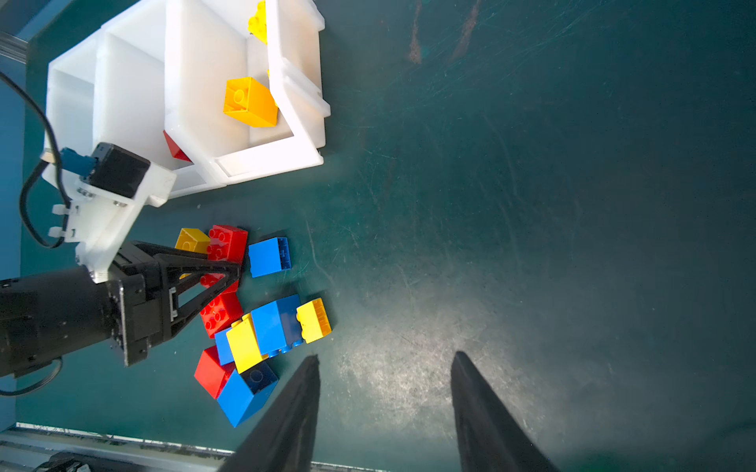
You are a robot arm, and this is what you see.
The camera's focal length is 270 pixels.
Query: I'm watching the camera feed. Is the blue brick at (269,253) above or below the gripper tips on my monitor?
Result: Above.
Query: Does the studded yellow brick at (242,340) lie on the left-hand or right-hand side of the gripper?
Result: Left.
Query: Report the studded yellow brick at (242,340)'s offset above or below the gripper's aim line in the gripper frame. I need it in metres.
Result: 0.121 metres down.
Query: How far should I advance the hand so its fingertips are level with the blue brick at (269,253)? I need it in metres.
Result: 0.166 metres.
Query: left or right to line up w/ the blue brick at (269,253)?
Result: Left.
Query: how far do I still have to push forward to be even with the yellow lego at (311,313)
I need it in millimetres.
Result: 123 millimetres.
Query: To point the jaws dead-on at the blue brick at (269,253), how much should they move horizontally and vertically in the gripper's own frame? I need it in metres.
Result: 0.109 metres to the left; 0.062 metres down.
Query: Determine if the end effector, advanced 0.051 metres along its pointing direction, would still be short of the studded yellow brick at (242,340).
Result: Yes.
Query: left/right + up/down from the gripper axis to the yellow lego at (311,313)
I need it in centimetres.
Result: 6.1 centimetres to the left; 9.6 centimetres down.
